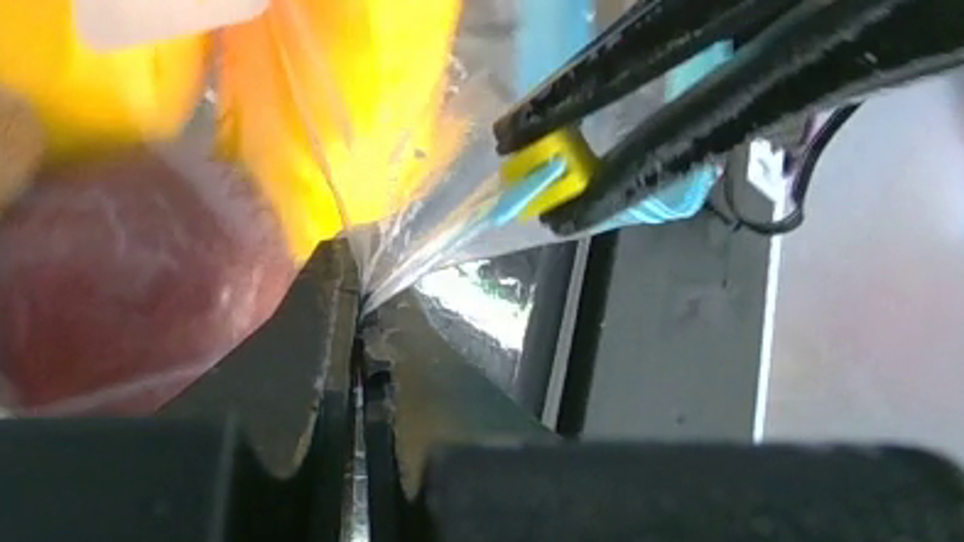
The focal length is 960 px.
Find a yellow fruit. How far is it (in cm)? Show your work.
Location: (329, 79)
Endpoints: (247, 23), (447, 60)
Size in pixels = √((447 − 247)² + (60 − 23)²) = 203 px
Physical size ≈ 3.3 cm
Distance = focal length × physical size / size in pixels = 960 × 3.3 / 203 = 15.6 cm
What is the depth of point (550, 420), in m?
0.370
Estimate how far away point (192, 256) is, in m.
0.156
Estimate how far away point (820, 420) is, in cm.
49.7
